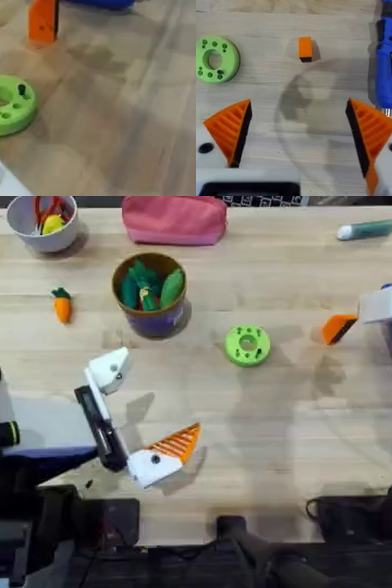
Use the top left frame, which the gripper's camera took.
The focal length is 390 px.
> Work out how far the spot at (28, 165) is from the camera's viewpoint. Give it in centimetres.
Approx. 37.0 centimetres.
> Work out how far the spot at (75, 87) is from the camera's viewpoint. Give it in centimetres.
Approx. 47.6 centimetres.
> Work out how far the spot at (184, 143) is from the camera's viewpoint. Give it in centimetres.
Approx. 42.1 centimetres.
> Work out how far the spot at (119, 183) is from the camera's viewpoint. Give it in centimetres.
Approx. 36.8 centimetres.
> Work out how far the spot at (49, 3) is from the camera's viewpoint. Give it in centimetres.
Approx. 52.3 centimetres.
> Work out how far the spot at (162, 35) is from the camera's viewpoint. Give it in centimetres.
Approx. 59.9 centimetres.
